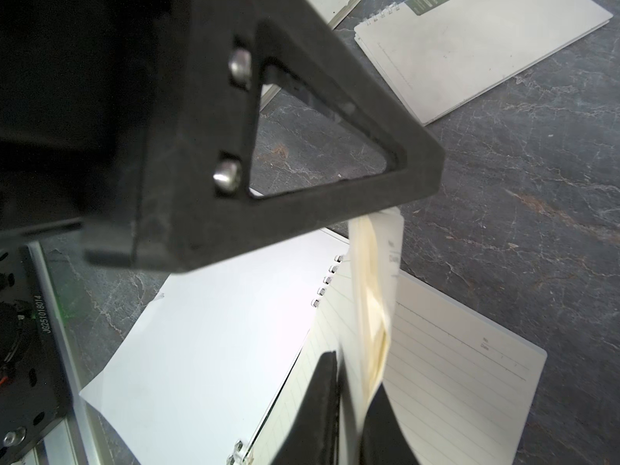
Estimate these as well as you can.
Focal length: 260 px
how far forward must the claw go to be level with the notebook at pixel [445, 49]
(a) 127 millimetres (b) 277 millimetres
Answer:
b
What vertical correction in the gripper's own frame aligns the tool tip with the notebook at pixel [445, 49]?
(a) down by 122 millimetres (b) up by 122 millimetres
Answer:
b
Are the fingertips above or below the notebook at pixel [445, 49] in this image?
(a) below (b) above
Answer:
a
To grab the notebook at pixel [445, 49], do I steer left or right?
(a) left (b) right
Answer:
b
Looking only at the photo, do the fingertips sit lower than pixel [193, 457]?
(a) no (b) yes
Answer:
a
